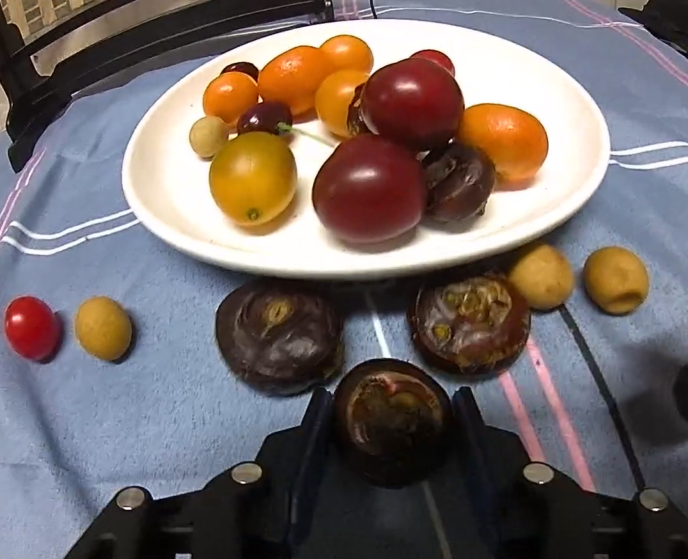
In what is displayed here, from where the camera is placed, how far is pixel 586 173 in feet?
0.447

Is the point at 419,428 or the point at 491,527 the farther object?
the point at 419,428

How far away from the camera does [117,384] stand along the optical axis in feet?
0.454

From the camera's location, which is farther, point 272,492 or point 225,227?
point 225,227

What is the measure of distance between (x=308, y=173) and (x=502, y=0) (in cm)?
45.7

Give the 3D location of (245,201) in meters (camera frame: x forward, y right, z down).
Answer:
(0.146, -0.038, -0.030)

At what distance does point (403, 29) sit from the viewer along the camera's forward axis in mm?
254

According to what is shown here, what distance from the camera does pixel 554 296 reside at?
0.122 meters

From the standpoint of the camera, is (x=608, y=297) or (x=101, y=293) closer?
(x=608, y=297)

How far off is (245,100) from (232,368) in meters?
0.156

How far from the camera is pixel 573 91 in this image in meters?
0.179

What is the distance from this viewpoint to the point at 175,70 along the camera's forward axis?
32.6cm

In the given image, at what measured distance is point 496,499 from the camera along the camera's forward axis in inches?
2.60

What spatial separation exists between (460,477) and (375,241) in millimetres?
85

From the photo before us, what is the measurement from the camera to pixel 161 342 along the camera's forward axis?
0.484 feet

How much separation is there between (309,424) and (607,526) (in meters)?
0.076

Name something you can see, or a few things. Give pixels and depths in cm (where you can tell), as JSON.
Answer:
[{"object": "dark water chestnut", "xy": [392, 421]}, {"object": "red cherry tomato", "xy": [32, 328]}, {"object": "white plate", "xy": [575, 94], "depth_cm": 17.8}]

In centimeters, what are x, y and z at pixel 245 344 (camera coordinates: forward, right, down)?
(12.1, -3.1, 2.0)
